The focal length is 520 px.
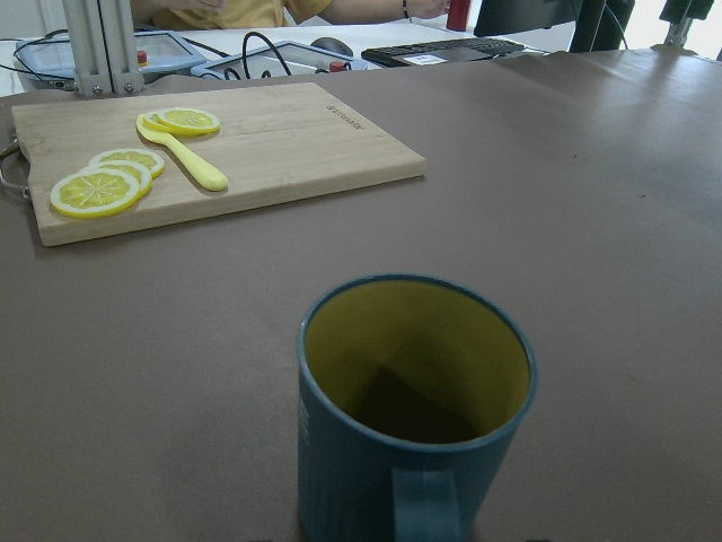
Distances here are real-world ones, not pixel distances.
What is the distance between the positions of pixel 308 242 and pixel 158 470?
0.201 m

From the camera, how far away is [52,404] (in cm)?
25.7

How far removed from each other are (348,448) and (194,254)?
249 mm

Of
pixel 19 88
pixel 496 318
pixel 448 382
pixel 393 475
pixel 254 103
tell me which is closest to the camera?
pixel 393 475

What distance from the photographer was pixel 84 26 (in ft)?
1.768

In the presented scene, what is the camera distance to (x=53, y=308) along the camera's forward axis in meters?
0.311

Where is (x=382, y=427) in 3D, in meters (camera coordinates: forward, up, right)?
(0.250, -0.073, 0.010)

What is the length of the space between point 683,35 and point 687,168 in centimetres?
78.4

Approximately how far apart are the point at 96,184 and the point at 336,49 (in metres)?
0.895

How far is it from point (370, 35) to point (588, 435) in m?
1.327

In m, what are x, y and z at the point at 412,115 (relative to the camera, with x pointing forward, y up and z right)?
(0.640, 0.193, 0.062)

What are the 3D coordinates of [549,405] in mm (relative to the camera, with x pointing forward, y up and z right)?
(289, -72, 104)

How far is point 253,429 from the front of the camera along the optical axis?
257 mm

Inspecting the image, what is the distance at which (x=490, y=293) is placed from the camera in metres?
0.367

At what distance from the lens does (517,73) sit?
0.845m

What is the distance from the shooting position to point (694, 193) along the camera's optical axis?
1.767ft

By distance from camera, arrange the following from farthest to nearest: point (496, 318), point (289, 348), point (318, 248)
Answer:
point (318, 248)
point (289, 348)
point (496, 318)

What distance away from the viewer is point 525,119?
0.670 meters

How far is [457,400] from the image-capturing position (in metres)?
0.226

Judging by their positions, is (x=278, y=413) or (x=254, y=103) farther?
(x=254, y=103)

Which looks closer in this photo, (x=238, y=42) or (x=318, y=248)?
(x=318, y=248)

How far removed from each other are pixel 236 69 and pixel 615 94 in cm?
65.0

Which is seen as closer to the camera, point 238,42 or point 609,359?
point 609,359
